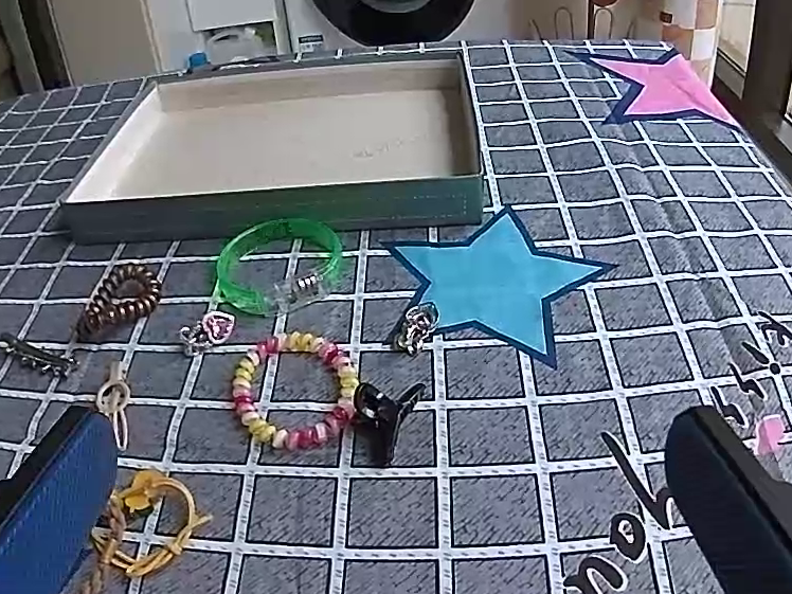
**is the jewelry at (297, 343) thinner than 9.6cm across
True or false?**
True.

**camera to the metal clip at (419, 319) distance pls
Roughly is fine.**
Estimated at 34cm.

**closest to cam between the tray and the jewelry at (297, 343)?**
That's the jewelry.

